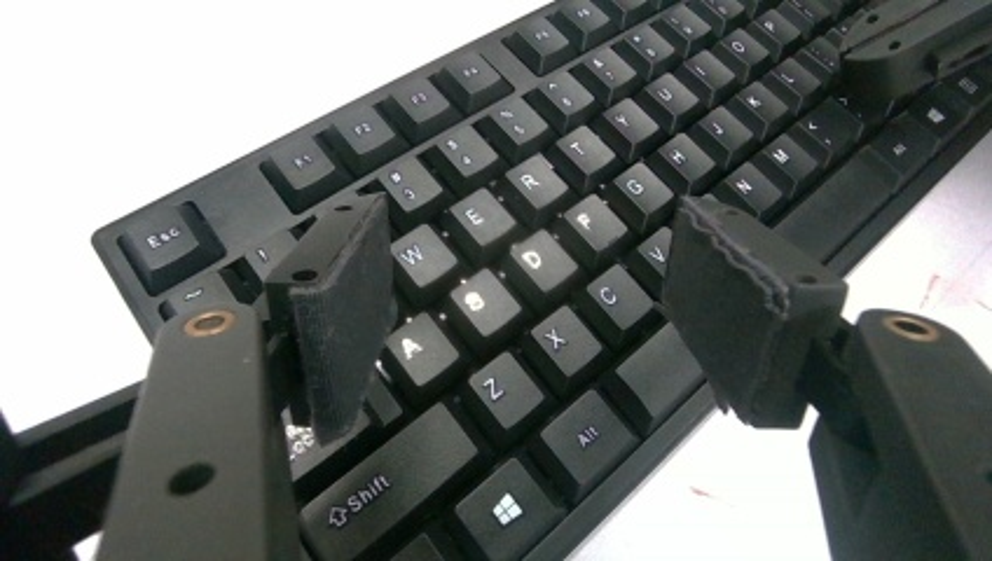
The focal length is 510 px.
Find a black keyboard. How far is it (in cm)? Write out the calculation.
Position in the image: (621, 104)
Endpoints: (482, 37), (685, 435)
Span in the image = sqrt((685 - 482)**2 + (435 - 37)**2) = 447 px
Actual span ~ 13.1 cm
Distance from the camera = focal length * actual span / span in the image = 510 * 13.1 / 447 = 14.9 cm
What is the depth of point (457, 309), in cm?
12.1
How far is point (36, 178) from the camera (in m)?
0.145
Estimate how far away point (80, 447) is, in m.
0.061
